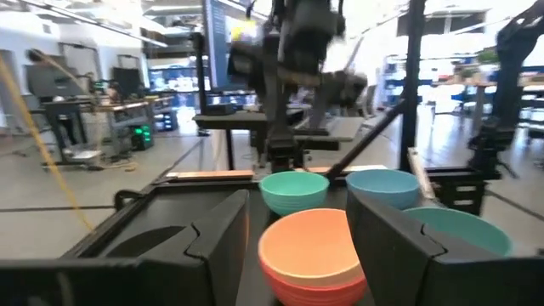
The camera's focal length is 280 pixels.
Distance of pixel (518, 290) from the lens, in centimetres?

It's about 4.0 centimetres away.

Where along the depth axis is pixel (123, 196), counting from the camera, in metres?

The depth is 0.718 metres.

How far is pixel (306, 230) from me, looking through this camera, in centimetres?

It's about 43.5 centimetres away.

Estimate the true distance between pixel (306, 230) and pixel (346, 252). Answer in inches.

I get 2.7 inches.

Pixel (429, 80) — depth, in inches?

That's 194.1 inches.

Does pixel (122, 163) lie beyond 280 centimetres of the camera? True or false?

true

